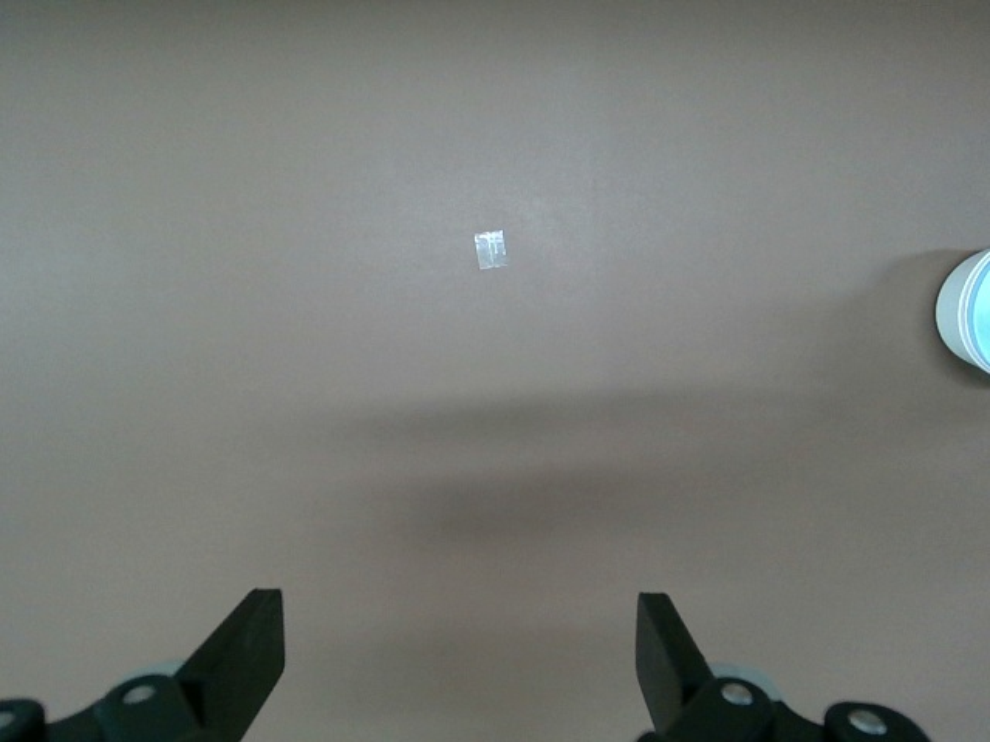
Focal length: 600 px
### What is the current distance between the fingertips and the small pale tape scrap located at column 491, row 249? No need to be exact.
391 mm

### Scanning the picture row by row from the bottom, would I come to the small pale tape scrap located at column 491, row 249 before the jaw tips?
no

